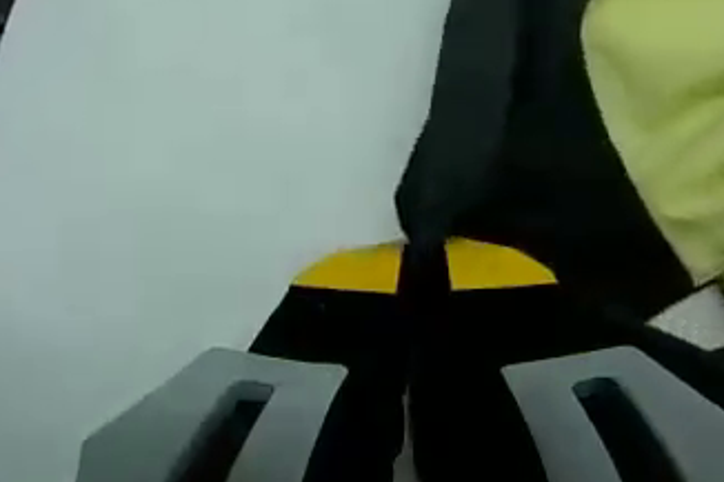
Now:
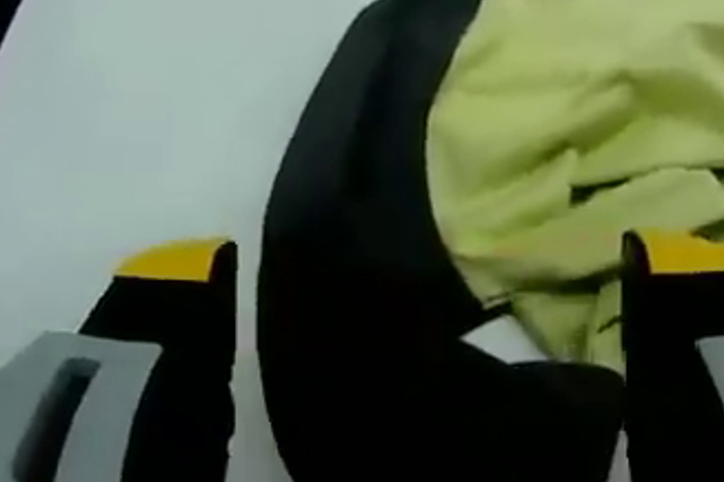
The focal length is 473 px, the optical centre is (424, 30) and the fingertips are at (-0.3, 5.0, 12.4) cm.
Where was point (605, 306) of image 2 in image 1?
out of view
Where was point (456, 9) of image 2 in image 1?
out of view
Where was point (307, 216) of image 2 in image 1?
[471, 152]
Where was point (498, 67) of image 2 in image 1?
out of view
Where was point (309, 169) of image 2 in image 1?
[470, 90]
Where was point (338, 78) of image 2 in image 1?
out of view
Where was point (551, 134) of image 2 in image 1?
out of view
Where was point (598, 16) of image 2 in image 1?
out of view
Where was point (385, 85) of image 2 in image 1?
out of view
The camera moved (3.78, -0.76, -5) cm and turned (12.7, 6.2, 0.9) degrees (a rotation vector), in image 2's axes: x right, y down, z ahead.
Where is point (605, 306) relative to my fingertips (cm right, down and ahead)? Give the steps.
Match in image 1: out of view, so can't triangulate
Depth by eye ≈ 13.2 cm
Right of the camera ≈ 6.2 cm
Down from the camera ≈ 9.4 cm
Offset = (right, down, depth) − fingertips = (6.2, 9.4, 13.2) − (-0.3, 5.0, 12.4) = (6.5, 4.4, 0.8) cm
Between the fingers? no
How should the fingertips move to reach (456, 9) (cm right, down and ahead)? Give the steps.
Match in image 1: out of view, so can't triangulate
Depth by eye ≈ 25.2 cm
Right of the camera = (x − centre x) × depth / focal length = (456 − 424) × 25.2 / 473 = 1.7 cm
Down from the camera = (y − centre y) × depth / focal length = (9 − 30) × 25.2 / 473 = -1.1 cm
Offset = (right, down, depth) − fingertips = (1.7, -1.1, 25.2) − (-0.3, 5.0, 12.4) = (2.0, -6.1, 12.8) cm
Between the fingers? no
